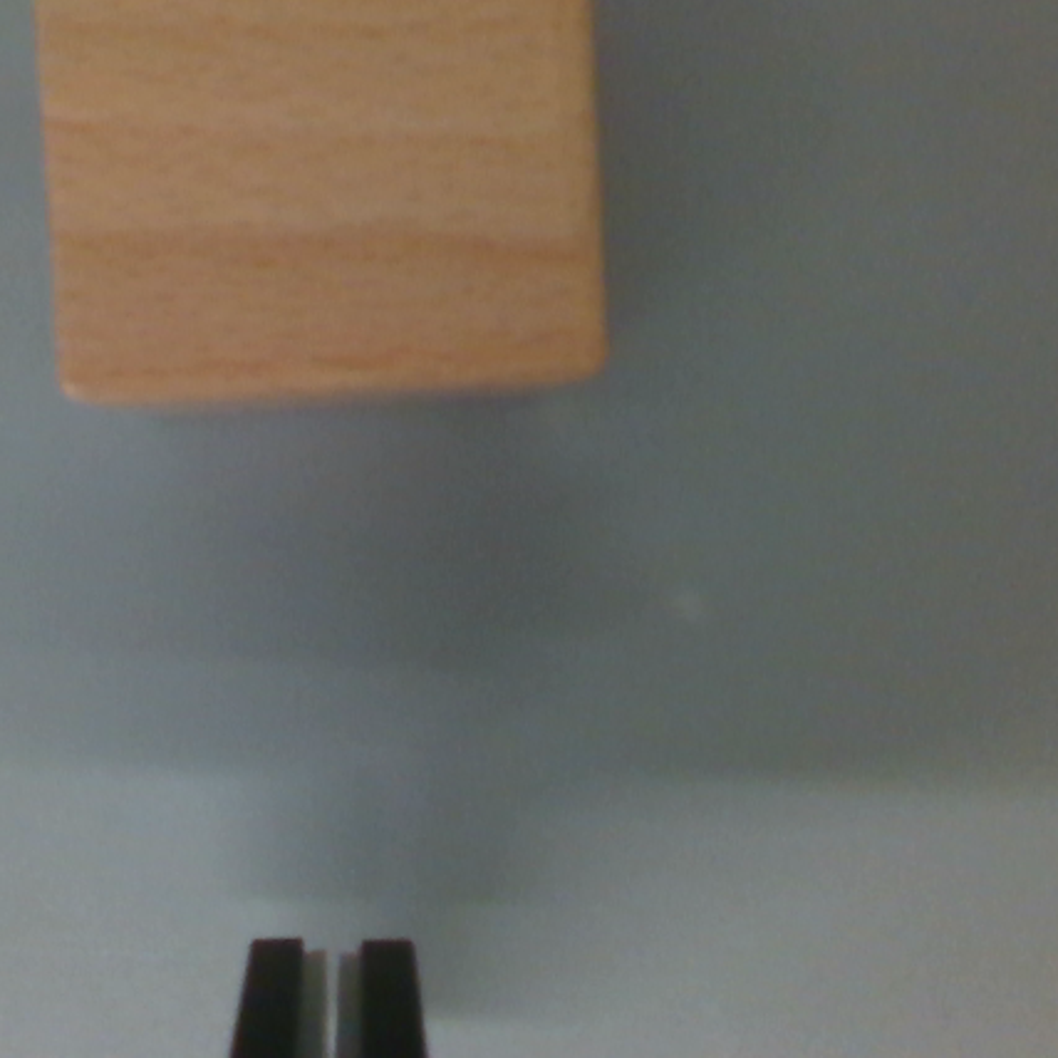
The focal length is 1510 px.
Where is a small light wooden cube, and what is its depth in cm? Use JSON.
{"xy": [318, 73], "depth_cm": 11.9}
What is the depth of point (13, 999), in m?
0.165
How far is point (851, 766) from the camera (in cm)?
16.2
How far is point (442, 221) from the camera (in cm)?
11.9
